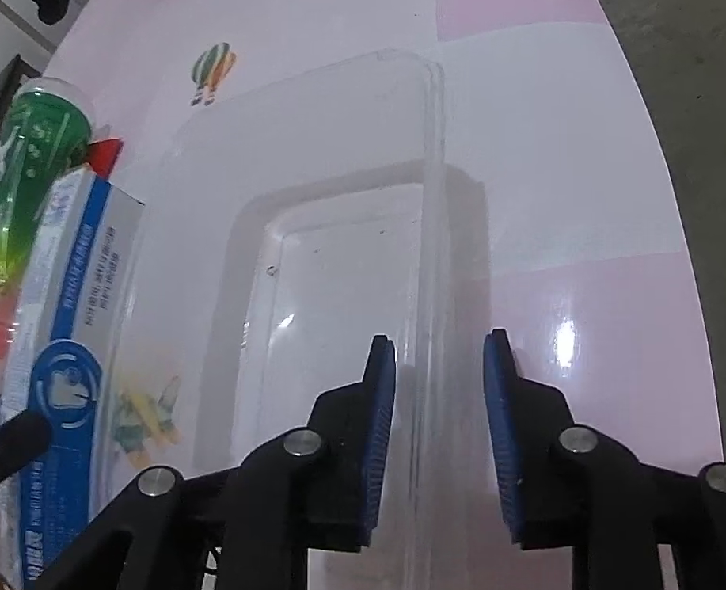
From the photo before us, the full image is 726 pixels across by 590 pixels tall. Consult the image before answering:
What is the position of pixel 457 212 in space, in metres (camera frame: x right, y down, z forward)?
(0.030, -0.026, 0.152)

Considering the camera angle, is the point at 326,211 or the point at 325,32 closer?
the point at 326,211

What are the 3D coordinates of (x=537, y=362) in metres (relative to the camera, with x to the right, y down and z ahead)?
(0.047, 0.019, 0.127)

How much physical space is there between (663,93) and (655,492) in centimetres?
73.4

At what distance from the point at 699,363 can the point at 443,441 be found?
0.244ft

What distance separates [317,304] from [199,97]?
0.534 ft

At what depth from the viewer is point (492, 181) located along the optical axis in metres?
0.150

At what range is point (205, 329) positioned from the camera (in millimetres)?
191

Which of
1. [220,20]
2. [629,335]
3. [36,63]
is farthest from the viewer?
[36,63]

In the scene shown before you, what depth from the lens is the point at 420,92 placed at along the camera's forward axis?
0.565 feet

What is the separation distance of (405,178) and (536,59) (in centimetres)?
6.7

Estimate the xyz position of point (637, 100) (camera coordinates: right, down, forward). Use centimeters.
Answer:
(9.2, -6.4, 13.5)

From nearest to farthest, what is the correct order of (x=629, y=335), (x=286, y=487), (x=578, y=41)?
(x=286, y=487)
(x=629, y=335)
(x=578, y=41)

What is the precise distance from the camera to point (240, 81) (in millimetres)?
238

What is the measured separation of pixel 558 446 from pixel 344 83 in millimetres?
170

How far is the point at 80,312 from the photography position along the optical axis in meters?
0.204

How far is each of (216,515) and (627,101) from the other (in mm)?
164

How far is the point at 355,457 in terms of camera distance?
86mm

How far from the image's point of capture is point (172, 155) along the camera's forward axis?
0.795 ft

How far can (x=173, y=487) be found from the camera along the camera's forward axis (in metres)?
0.075

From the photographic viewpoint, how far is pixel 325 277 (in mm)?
170

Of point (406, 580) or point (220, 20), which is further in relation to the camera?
point (220, 20)

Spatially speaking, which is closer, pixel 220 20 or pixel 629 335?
pixel 629 335
